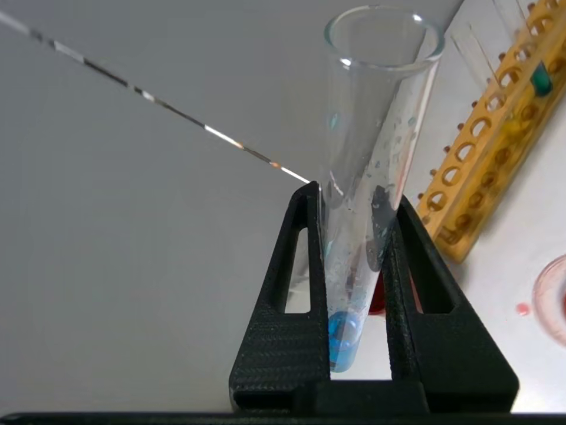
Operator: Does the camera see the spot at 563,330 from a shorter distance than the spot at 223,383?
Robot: yep
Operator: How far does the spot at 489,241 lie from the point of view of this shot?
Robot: Maybe 0.415 m.
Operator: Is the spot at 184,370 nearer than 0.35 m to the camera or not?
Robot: nope
